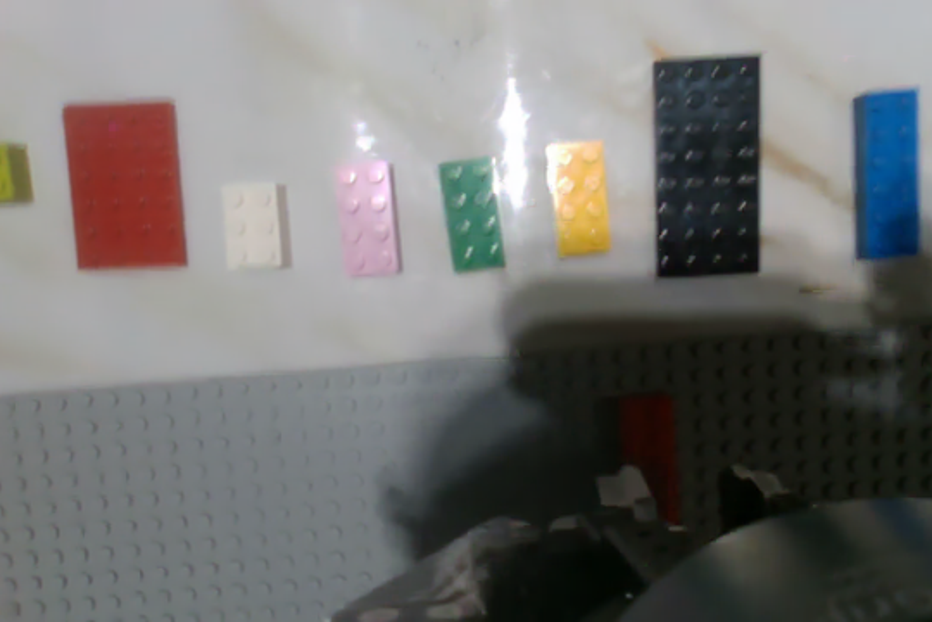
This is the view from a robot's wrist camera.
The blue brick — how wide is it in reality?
It measures about 0.018 meters.
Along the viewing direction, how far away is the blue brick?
It's 0.234 meters away.
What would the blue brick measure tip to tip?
0.048 meters.
